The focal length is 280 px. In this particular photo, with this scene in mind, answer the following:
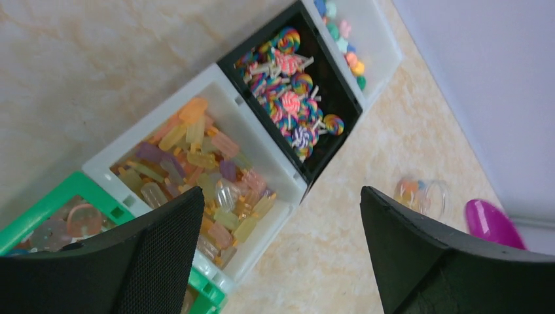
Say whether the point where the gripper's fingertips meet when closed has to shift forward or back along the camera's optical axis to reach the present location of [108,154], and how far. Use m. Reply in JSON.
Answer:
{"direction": "forward", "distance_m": 0.029}

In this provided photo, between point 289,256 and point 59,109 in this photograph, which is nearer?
point 59,109

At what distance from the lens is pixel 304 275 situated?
0.375 meters

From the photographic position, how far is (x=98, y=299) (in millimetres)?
64

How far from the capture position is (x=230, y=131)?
0.890 ft

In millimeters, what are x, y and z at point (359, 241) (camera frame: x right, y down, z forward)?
(122, 132, 444)

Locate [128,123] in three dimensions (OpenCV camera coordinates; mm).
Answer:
(-139, -30, 255)

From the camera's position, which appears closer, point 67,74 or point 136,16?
point 67,74

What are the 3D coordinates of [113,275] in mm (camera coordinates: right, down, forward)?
(-41, 29, 68)

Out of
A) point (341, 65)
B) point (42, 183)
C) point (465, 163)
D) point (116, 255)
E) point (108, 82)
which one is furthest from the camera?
point (465, 163)

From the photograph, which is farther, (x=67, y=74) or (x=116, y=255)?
(x=67, y=74)

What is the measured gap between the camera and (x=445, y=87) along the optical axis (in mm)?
625

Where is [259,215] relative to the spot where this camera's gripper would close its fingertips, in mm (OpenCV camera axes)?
(-24, 43, 153)

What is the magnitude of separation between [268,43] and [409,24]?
1.321ft

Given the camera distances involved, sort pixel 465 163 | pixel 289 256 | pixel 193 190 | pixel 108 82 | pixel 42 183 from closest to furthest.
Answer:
pixel 193 190, pixel 42 183, pixel 108 82, pixel 289 256, pixel 465 163

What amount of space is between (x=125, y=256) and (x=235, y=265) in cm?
21.6

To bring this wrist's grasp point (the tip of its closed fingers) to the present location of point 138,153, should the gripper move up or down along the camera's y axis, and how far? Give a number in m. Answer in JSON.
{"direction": "up", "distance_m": 0.022}

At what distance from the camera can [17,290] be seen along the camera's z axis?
4.7 cm

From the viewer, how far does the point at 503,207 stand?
2.864 feet

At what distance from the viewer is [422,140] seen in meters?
0.565

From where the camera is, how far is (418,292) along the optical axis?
0.284 feet

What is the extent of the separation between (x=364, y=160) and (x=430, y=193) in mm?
229

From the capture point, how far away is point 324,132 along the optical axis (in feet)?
1.216

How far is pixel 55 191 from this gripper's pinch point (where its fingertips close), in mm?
134

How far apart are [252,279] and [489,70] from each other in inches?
23.25

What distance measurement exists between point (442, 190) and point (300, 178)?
47.6 cm

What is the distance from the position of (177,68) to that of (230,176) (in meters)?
0.121
